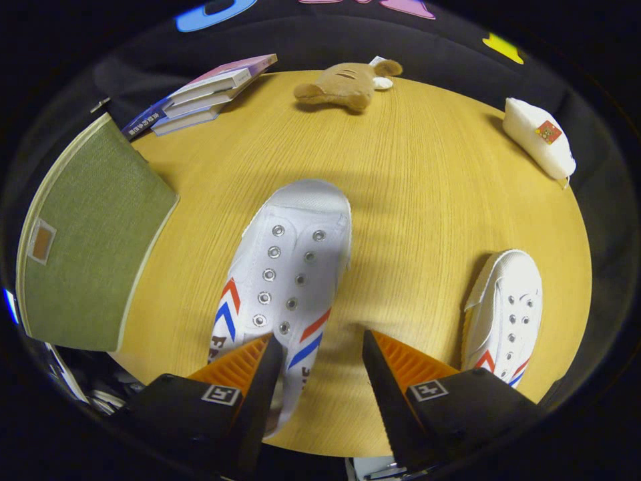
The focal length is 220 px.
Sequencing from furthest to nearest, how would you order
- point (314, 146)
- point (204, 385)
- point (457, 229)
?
point (314, 146) → point (457, 229) → point (204, 385)

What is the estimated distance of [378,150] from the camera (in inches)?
9.45

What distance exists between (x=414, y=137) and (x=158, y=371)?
45.2 cm

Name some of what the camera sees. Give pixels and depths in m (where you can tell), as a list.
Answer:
- brown plush toy [343,85]: 0.243 m
- round wooden table [423,200]: 0.205 m
- white pouch [540,137]
- green fabric storage box [89,247]
- white canvas shoe [290,266]

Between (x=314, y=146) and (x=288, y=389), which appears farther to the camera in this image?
(x=314, y=146)

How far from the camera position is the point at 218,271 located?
0.187 m

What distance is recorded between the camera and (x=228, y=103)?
34.5 centimetres

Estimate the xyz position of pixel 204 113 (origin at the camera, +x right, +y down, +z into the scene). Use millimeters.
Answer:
(-211, -269, 295)

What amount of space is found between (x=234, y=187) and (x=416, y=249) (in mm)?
205

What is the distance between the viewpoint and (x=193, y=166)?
0.257m

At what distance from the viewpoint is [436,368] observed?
0.082m

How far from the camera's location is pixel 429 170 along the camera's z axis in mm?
223

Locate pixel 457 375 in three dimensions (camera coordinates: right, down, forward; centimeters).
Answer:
(6.2, 6.8, 6.5)

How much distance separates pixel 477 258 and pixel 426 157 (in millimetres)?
152

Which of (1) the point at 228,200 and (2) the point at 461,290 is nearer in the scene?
(2) the point at 461,290

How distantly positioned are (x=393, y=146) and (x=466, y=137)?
5.92 inches

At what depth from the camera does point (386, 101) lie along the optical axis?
303mm

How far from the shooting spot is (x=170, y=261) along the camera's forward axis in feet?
0.641
